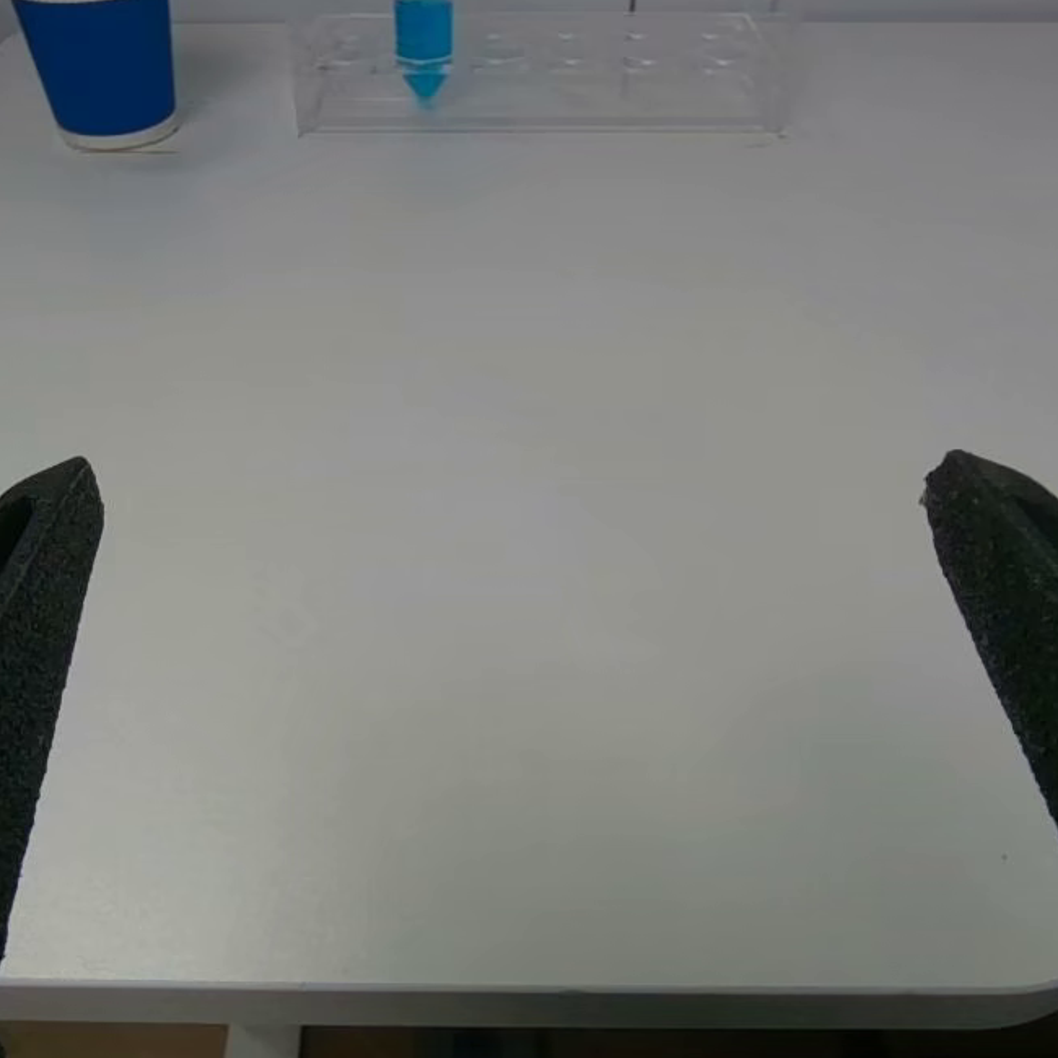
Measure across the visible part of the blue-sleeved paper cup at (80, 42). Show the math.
True size ≈ 6.2 cm
Edge pixels: (29, 47), (169, 36)
Size in the image = √((169 − 29)² + (47 − 36)²) = 140 px
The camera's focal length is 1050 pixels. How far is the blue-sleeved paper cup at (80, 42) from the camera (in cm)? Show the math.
Distance = focal length × true size ÷ size in the image = 1050 × 6.2 ÷ 140 = 46.5 cm
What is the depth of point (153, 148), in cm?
50.8
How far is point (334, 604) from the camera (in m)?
0.286
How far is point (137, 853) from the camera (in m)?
0.232
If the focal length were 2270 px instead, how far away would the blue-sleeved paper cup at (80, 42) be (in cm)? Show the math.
Distance = focal length × true size ÷ size in the image = 2270 × 6.2 ÷ 140 = 100.5 cm
